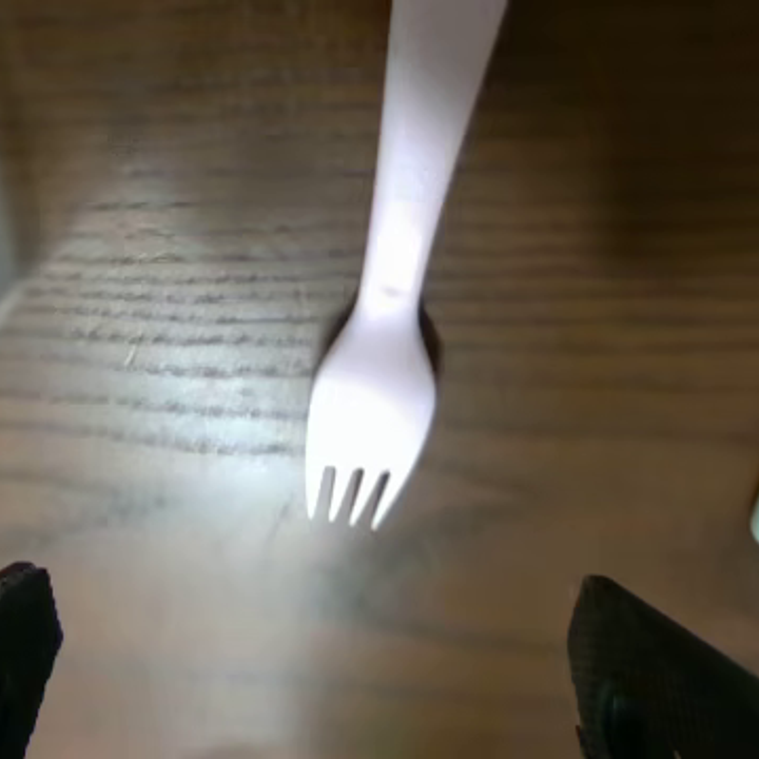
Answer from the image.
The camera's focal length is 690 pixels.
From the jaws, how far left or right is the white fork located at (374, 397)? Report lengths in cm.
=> right by 1.4
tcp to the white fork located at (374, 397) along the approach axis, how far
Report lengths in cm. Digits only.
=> 5.3
